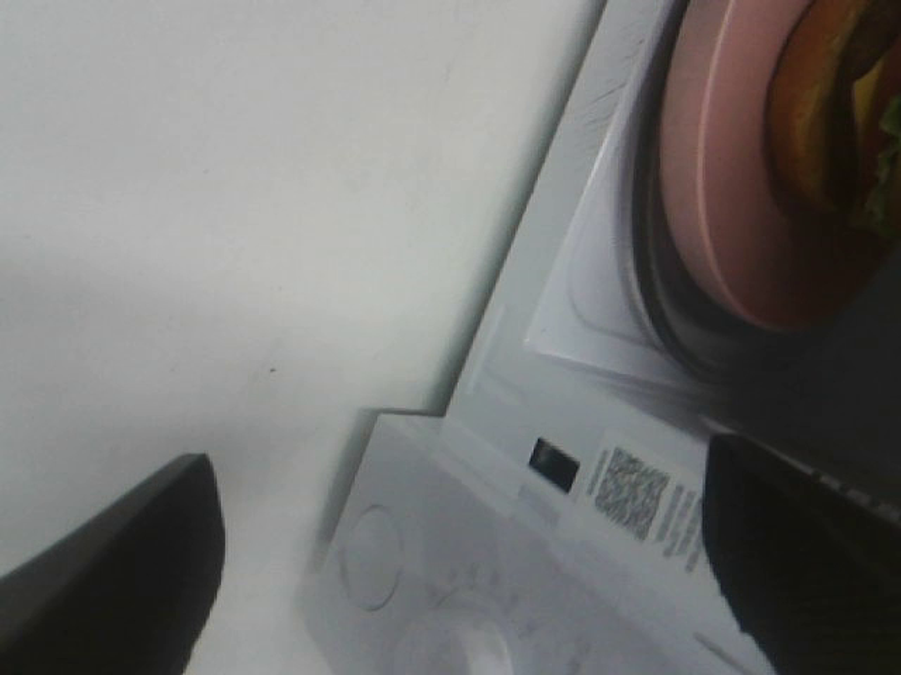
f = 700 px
Prompt: how about the round dial at (472, 647), up or down from the gripper's centerline in the gripper cam?
Response: down

